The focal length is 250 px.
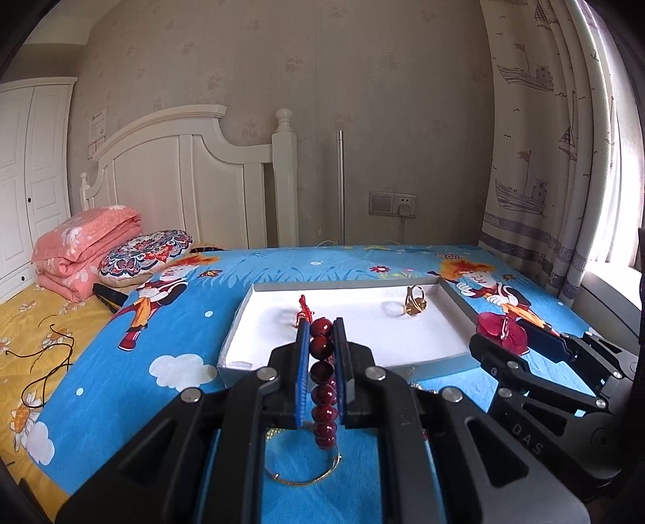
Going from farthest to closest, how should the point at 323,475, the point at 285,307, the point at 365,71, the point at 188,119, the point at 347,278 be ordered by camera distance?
the point at 188,119 > the point at 365,71 > the point at 347,278 > the point at 285,307 > the point at 323,475

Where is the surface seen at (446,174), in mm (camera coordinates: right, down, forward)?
(462, -335, 792)

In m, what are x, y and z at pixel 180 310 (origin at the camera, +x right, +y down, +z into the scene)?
(-0.219, 0.071, 0.338)

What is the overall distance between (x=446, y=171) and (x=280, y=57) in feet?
2.569

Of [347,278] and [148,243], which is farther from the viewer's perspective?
[148,243]

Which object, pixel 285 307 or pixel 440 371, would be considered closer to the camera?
pixel 440 371

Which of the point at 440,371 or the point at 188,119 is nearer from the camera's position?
the point at 440,371

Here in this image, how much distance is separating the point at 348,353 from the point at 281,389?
2.8cm

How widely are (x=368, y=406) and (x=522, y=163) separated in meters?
0.717

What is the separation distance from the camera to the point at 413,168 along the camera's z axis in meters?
0.810

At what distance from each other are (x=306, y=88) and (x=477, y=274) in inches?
32.99

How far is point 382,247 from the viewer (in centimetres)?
59.5

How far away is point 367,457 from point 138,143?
1396 millimetres

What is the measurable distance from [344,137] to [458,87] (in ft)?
1.673

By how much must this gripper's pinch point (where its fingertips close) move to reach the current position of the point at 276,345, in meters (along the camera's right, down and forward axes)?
(-0.052, 0.058, 0.145)

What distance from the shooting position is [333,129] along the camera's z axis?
2.643 ft

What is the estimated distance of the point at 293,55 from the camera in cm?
70.7

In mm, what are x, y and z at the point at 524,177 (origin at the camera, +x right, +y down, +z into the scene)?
(533, -230, 460)

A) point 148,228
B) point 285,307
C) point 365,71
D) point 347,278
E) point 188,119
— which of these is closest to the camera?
point 285,307

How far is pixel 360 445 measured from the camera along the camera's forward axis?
16.0 cm

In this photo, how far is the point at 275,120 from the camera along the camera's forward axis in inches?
32.23

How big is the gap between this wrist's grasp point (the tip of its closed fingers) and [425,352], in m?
0.183

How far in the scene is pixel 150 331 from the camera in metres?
0.286

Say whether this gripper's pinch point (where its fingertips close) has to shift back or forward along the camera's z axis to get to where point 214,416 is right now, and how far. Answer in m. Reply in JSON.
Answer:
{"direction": "back", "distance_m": 0.072}

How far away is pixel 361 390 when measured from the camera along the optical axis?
68mm

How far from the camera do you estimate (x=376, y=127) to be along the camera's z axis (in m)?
0.778

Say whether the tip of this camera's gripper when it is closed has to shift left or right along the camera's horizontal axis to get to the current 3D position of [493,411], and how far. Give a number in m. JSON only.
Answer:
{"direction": "right", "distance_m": 0.080}
